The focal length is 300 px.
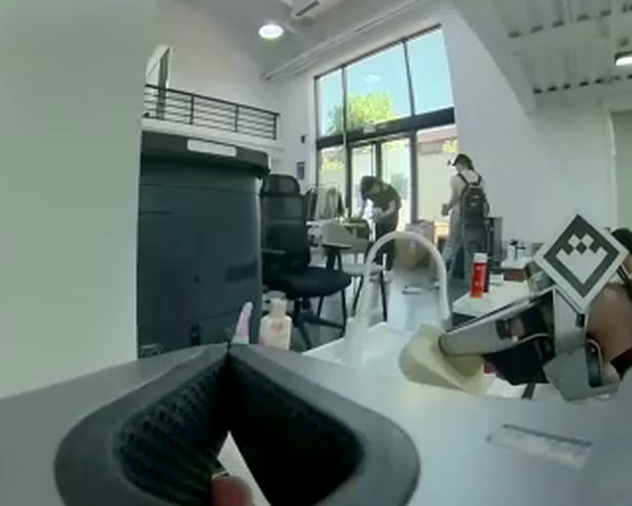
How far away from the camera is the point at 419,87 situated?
5.001m

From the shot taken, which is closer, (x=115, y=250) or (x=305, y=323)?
(x=115, y=250)

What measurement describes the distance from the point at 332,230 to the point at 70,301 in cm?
238.0

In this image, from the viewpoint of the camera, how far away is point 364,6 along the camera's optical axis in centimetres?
448.4

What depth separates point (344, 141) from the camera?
20.243 feet

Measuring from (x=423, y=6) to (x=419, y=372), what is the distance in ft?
20.376

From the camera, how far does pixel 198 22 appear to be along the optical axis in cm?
475.5

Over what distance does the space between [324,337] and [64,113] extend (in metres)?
2.139

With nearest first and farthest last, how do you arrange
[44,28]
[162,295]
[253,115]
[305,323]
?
[44,28], [162,295], [305,323], [253,115]

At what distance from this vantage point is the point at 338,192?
20.755 ft

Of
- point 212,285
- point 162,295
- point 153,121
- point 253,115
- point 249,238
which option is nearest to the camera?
point 162,295

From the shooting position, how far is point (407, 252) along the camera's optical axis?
4702 mm

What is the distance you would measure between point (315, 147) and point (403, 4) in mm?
3462

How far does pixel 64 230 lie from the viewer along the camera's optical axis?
21.5 cm

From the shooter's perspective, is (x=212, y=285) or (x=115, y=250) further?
(x=212, y=285)

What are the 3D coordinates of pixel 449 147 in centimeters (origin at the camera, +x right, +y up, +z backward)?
(237.5, 173.2, -500.0)

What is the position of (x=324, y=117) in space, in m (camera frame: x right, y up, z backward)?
(0.301, 3.013, -6.368)

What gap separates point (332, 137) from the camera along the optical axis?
630.8cm

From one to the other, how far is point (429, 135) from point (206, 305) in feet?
18.041

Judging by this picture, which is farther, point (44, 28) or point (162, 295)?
point (162, 295)

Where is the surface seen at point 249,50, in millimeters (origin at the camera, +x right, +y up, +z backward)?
(-1348, 4747, -5882)

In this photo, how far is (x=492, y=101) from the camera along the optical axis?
4203 mm

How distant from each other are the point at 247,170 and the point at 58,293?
1.912 feet
